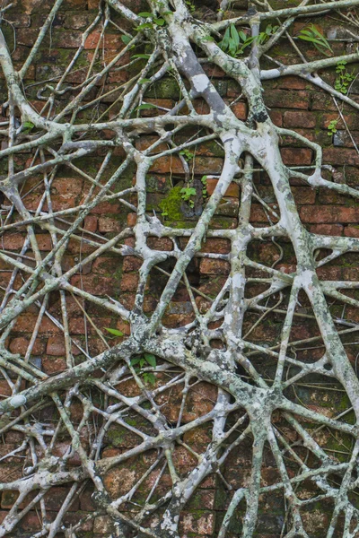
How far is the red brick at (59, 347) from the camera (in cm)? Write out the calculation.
Edge pixels: (45, 351), (80, 351)
Real span ~ 14.5 cm
Span in the image = 80 - 45 = 35 px
Focal length ~ 590 px
Depth = focal length * real span / span in the image = 590 * 14.5 / 35 = 244.4 cm
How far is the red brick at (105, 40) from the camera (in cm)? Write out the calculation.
Edge pixels: (84, 43), (122, 43)
Real span ~ 17.4 cm
Span in the image = 122 - 84 = 38 px
Depth = focal length * real span / span in the image = 590 * 17.4 / 38 = 270.2 cm
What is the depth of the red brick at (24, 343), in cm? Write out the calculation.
Edge pixels: (9, 345), (44, 345)
Real span ~ 15.2 cm
Span in the image = 44 - 9 = 35 px
Depth = focal length * real span / span in the image = 590 * 15.2 / 35 = 256.2 cm
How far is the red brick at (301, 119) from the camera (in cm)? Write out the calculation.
Edge pixels: (283, 118), (316, 120)
Real span ~ 14.6 cm
Span in the image = sqrt((316 - 283)**2 + (120 - 118)**2) = 33 px
Depth = focal length * real span / span in the image = 590 * 14.6 / 33 = 261.0 cm
